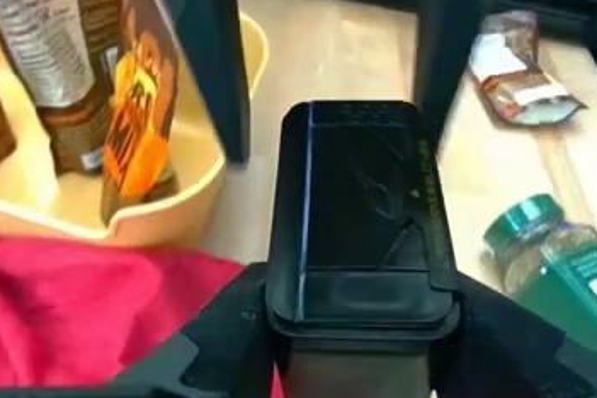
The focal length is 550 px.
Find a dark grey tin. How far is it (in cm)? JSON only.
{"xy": [358, 216], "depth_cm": 9.7}
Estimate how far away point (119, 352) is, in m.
0.201
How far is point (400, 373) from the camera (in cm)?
9.2
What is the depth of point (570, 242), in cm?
27.7
